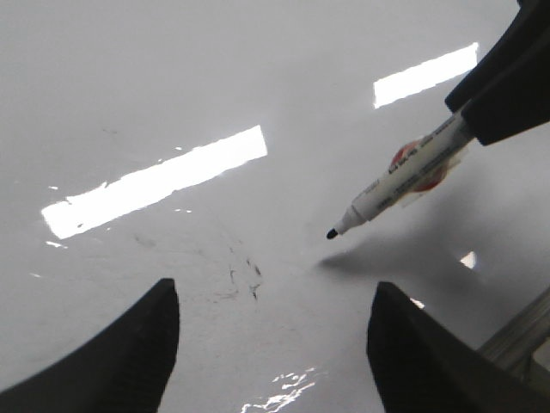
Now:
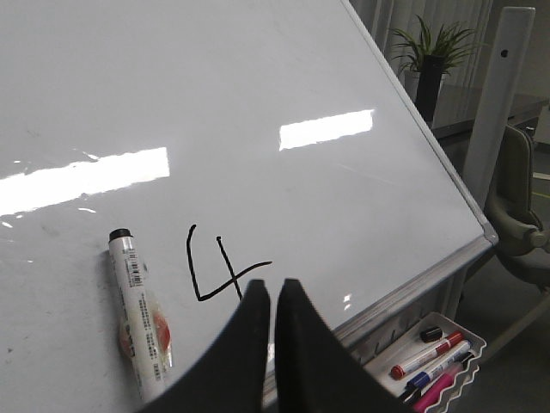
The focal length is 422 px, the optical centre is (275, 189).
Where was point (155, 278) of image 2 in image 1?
[272, 282]
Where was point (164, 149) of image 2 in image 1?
[258, 127]
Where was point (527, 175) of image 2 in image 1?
out of view
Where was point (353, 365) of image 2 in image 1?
on the gripper
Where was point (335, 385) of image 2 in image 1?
on the gripper
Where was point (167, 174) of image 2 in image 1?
[264, 153]
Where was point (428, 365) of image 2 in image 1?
out of view
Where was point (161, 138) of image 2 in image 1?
[252, 113]
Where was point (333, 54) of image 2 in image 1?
out of view
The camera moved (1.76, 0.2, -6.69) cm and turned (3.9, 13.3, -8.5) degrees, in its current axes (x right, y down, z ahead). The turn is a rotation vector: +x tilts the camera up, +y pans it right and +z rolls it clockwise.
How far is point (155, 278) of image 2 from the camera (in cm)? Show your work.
Match in image 1: (272, 282)
Lens distortion: small
Without the rotation = (272, 282) rotated by (-3.9, -13.3, 8.5) degrees = (155, 307)
Parallax in y = 307 - 278 = 29 px
Pixels from centre = 307 - 189 = 118 px
Depth = (focal length · move down - pixels from centre · move ahead) / parallax = (422 · 0.2 - 118 · (-6.69)) / 29 = (84.4 - (-789.42)) / 29 = 873.82 / 29 = 30.1 cm
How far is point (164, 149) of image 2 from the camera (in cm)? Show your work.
Match in image 1: (258, 127)
Lens distortion: small
Without the rotation = (258, 127) rotated by (-3.9, -13.3, 8.5) degrees = (166, 145)
Parallax in y = 145 - 149 = -4 px, too small to triangulate
Depth by eye ≈ 35.0 cm
